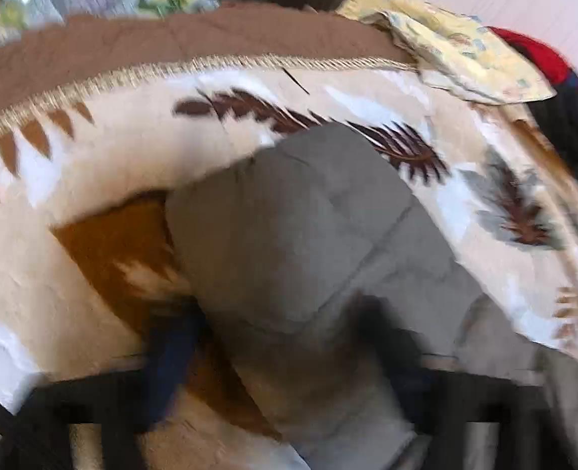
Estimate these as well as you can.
Q: Please tell me the depth of the big leaf-print blanket at [96, 167] as seen from the camera. [mm]
A: 121 millimetres
Q: Please tell me the depth of point [257, 168] as seen from the camera. [mm]
A: 126 millimetres
Q: Please tell me the depth of point [157, 450] as seen from the camera. [mm]
A: 82 millimetres
Q: Please tell me the depth of point [251, 230] as seen from the camera. [mm]
A: 114 millimetres
Q: Please tell me the depth of point [222, 414] as seen from the camera. [mm]
A: 99 millimetres
Q: Please tell me the depth of point [510, 355] as seen from the camera. [mm]
A: 142 millimetres
Q: What's nearer the camera in this picture, point [472, 182] or point [208, 435]?
A: point [208, 435]
Q: Roughly how far is point [472, 182] from the big leaf-print blanket at [96, 167] in the actual scene (mm)?
A: 298 millimetres
